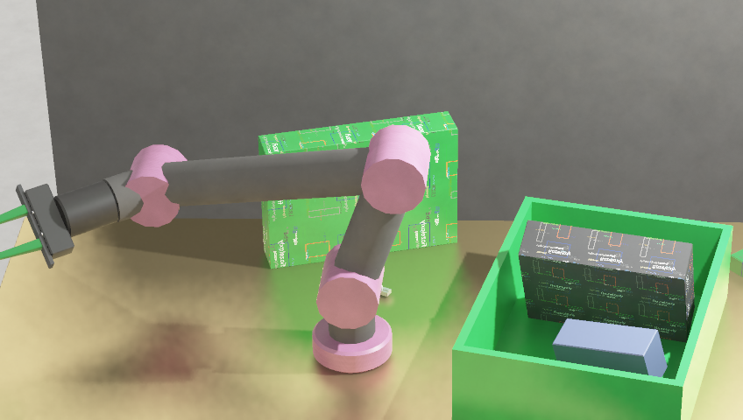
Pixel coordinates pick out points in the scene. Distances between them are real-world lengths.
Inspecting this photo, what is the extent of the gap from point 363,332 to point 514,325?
0.765 feet

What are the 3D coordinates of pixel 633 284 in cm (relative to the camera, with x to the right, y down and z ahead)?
(35.3, 10.1, 283.6)

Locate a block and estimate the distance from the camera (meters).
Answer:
(611,347), 2.707 meters

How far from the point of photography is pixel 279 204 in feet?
10.037

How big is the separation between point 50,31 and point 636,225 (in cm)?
103.2

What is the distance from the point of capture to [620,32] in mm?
3363

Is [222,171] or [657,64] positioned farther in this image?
[657,64]

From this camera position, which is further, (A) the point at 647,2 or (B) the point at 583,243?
(A) the point at 647,2

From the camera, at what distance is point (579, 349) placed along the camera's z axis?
272.7cm

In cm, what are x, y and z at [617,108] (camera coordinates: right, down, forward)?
(40.0, -16.6, 343.4)

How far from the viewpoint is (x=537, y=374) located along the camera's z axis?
8.856ft

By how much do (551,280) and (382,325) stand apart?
0.242 meters

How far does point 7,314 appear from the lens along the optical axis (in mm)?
3022

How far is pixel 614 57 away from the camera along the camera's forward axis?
338.6 cm

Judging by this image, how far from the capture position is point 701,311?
278.5 centimetres

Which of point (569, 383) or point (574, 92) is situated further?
point (574, 92)

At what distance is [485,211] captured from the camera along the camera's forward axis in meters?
3.547

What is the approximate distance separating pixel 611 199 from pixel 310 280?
66.9 cm
